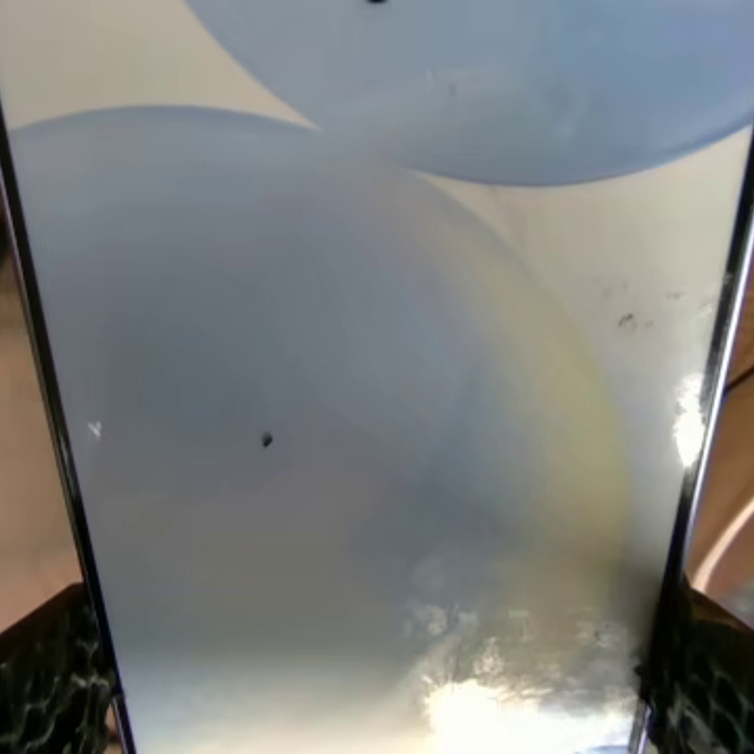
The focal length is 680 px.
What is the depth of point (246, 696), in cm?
9.1
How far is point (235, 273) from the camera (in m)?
0.075
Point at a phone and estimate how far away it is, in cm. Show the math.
Pixel: (384, 210)
Edges: (40, 375), (723, 375)
Apparent span = 723 - 40 = 683 px
Real span: about 7.8 cm
Depth = focal length * real span / apparent span = 680 * 7.8 / 683 = 7.8 cm
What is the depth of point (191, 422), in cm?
8.0
